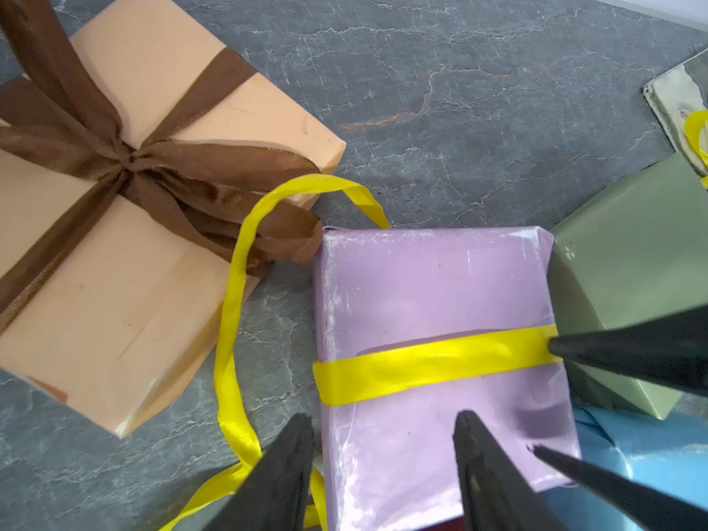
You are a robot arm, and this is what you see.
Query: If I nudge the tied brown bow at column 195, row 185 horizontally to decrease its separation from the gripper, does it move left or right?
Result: Right
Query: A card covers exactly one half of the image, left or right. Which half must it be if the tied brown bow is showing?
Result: Right
